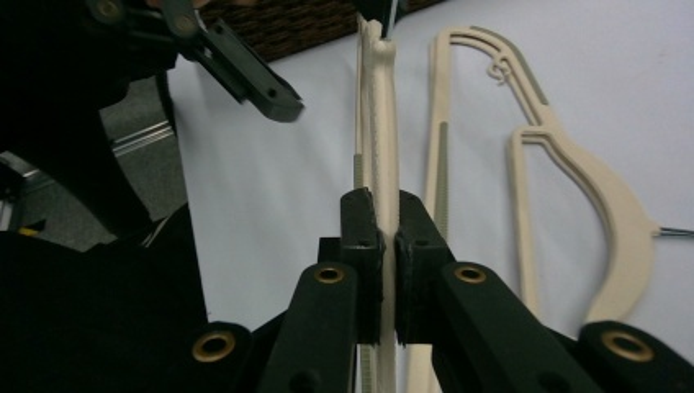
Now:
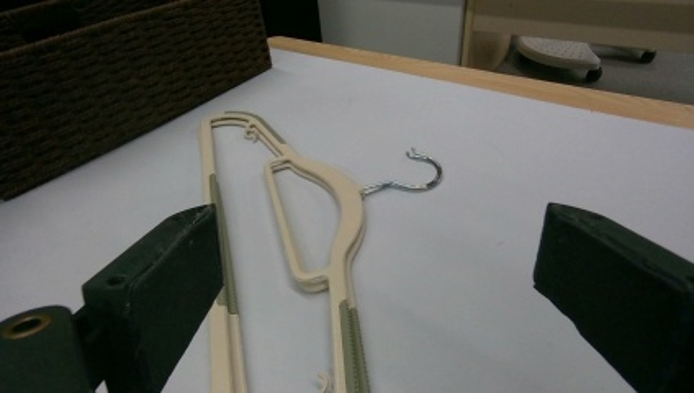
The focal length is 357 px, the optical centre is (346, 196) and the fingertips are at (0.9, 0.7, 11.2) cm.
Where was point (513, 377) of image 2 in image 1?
out of view
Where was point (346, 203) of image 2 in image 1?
[626, 247]
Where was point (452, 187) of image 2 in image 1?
out of view
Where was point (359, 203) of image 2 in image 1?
[647, 254]
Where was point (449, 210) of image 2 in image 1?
out of view
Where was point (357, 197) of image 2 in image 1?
[646, 242]
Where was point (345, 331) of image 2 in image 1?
out of view
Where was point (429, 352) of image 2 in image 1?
out of view
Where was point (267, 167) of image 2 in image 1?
[517, 136]
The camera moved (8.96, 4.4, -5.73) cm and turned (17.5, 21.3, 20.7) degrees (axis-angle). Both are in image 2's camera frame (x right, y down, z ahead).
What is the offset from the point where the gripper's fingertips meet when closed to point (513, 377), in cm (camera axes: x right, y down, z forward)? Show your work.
In image 1: out of view, so can't triangulate
Depth by eye ≈ 18.7 cm
Right of the camera = (x - centre x) × depth / focal length = (513 - 346) × 18.7 / 357 = 8.7 cm
Down from the camera = (y - centre y) × depth / focal length = (377 - 196) × 18.7 / 357 = 9.5 cm
From the fingertips = (right, down, depth) - fingertips = (8.7, 9.5, 18.7) - (0.9, 0.7, 11.2) = (7.8, 8.8, 7.5) cm
Between the fingers? no
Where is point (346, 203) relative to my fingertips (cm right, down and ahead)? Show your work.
In image 1: (626, 247)
Lens distortion: small
Corrected for the turn = (626, 247) rotated by (-17.5, -21.3, -20.7) degrees = (481, 274)
Disparity in x = 481 - 346 = 135 px
Pixels from centre = 481 - 346 = 135 px
Depth = (focal length × move right - pixels from centre × move ahead) / disparity = (357 × 8.96 - 135 × (-5.73)) / 135 = (3198.72 - (-773.55)) / 135 = 3972.27 / 135 = 29.4 cm
Right of the camera = (x - centre x) × depth / focal length = (346 - 346) × 29.4 / 357 = 0.0 cm
Down from the camera = (y - centre y) × depth / focal length = (203 - 196) × 29.4 / 357 = 0.6 cm
From the fingertips = (right, down, depth) - fingertips = (0.0, 0.6, 29.4) - (0.9, 0.7, 11.2) = (-0.9, -0.1, 18.2) cm
Between the fingers? no
